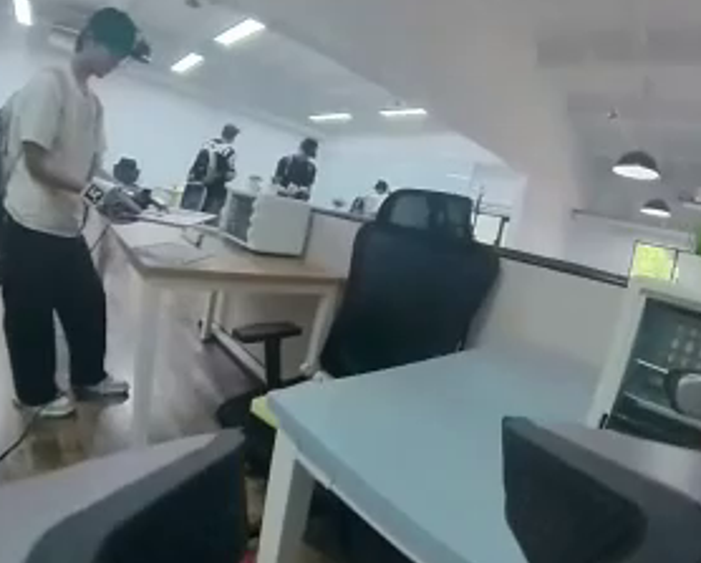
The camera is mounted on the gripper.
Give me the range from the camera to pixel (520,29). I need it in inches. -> Roughly 132.6 in from the viewpoint.
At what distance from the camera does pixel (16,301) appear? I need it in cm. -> I'd say 115.6 cm.
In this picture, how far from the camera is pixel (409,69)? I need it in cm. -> It's roughly 291.3 cm from the lens.
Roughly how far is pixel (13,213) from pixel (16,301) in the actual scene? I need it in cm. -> Somewhere around 31.8 cm.
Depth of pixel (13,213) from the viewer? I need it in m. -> I'd say 1.092 m.
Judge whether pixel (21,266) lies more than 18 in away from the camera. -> yes
